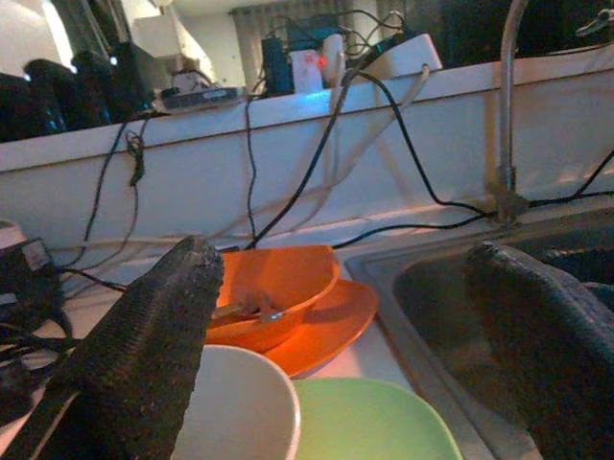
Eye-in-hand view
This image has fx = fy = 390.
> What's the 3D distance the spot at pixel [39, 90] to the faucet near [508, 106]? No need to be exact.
25 inches
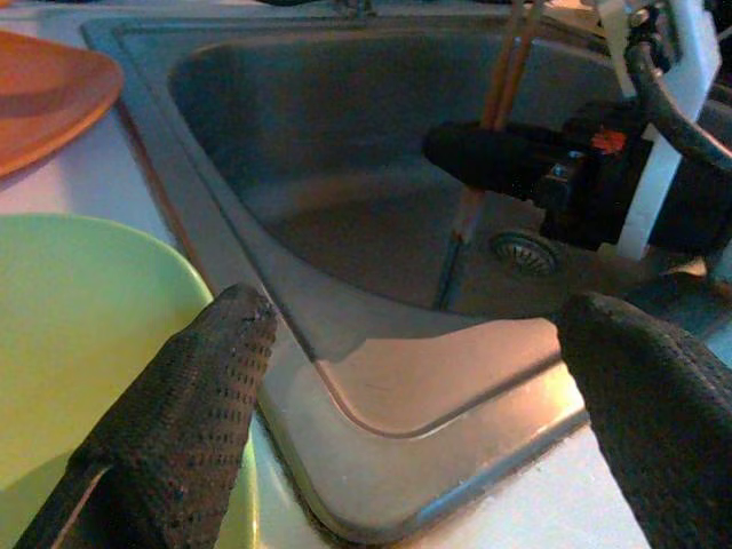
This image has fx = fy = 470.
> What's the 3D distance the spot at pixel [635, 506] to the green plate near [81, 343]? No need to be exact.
5 inches
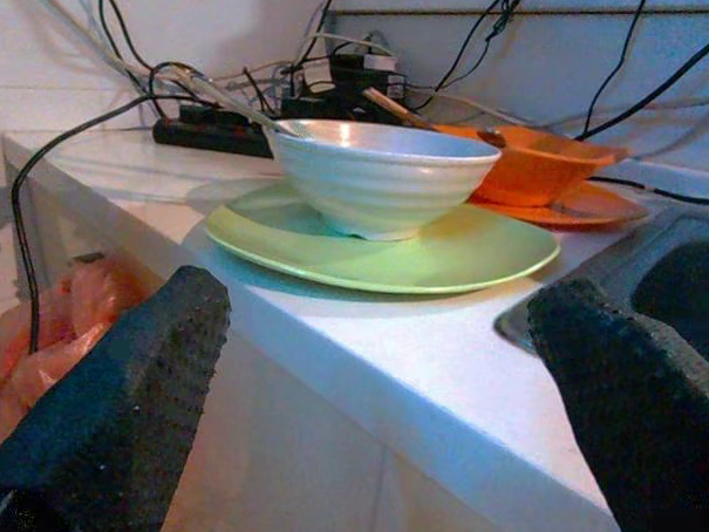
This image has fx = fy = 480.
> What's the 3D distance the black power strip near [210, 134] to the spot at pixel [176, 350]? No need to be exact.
22 inches
